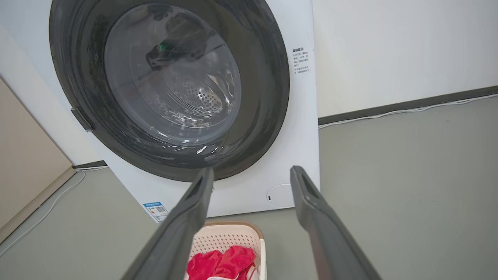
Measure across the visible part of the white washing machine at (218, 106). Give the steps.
Physical size: about 54.5 cm
Edge pixels: (72, 112), (316, 103)
Size in pixels = sqrt((316 - 72)^2 + (112 - 103)^2) = 244 px
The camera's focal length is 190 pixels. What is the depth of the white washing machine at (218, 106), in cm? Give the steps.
Distance from the camera = focal length * physical size / size in pixels = 190 * 54.5 / 244 = 42.4 cm
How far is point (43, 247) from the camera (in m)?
0.771
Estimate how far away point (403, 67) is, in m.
0.784
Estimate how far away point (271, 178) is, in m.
0.536
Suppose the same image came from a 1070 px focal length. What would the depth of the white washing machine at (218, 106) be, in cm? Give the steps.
Distance from the camera = focal length * physical size / size in pixels = 1070 * 54.5 / 244 = 239.0 cm
